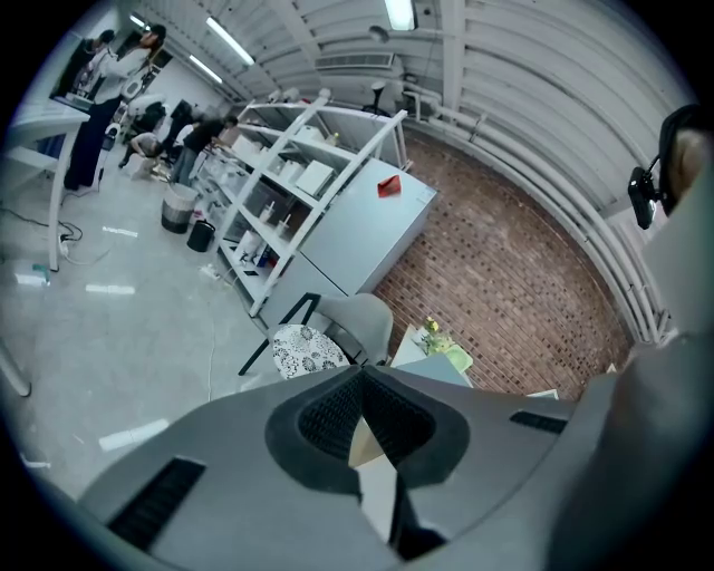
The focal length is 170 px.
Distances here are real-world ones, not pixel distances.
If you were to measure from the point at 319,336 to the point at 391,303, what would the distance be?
0.873 meters

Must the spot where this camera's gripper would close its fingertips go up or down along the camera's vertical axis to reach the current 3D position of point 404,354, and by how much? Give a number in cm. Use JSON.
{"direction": "down", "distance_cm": 23.8}

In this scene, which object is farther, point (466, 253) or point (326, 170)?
point (466, 253)

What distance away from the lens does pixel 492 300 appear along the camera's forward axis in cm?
131.1

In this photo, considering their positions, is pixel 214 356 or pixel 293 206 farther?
pixel 293 206

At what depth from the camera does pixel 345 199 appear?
1088mm

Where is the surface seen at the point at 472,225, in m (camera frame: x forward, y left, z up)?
(1.394, -1.076, 0.546)

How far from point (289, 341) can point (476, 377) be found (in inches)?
65.88

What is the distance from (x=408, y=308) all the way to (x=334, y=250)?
88.9 centimetres

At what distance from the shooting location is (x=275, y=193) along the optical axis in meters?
1.640

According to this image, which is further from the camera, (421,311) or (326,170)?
(421,311)

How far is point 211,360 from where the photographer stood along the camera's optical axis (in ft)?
2.358

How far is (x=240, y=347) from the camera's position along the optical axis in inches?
37.13

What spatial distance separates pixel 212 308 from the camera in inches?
39.52

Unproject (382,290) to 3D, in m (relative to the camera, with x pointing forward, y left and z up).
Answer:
(1.612, -0.216, -0.074)

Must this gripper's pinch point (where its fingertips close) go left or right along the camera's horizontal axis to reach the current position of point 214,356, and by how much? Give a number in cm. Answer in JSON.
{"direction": "left", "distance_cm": 84.8}

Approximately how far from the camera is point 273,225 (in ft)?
4.912

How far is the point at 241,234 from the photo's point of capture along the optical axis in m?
1.768

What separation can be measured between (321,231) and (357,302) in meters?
0.552

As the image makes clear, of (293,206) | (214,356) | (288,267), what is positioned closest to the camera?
(214,356)

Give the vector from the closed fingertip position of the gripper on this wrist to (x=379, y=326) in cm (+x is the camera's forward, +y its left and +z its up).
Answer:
(82.9, -10.7, -19.4)

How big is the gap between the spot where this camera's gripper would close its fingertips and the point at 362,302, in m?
0.899

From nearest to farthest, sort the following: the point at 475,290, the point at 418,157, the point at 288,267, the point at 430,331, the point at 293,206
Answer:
the point at 430,331 → the point at 288,267 → the point at 475,290 → the point at 418,157 → the point at 293,206

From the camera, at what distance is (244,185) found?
1.412 meters

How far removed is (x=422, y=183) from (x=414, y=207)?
7.20 inches

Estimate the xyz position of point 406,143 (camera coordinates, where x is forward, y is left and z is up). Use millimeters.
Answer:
(1617, -552, 1648)

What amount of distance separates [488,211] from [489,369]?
1532 millimetres
